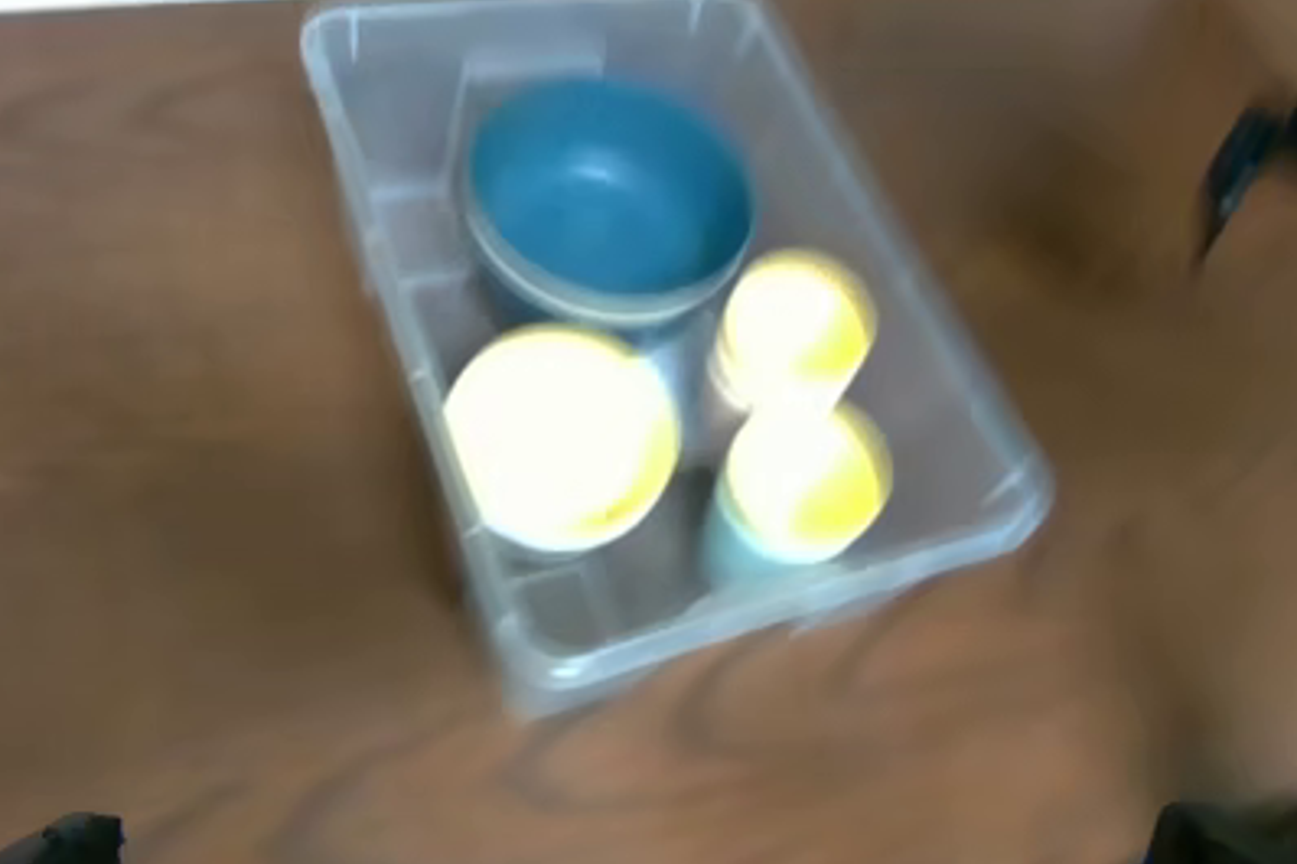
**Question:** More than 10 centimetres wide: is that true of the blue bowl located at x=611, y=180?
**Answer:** yes

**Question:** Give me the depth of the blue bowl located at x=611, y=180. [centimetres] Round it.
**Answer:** That's 66 centimetres.

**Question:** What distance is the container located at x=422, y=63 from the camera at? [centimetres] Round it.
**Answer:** I'd say 59 centimetres.

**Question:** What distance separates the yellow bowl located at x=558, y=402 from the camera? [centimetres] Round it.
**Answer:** Close to 58 centimetres.

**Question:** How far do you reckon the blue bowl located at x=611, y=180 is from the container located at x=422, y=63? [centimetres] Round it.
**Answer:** Somewhere around 14 centimetres.

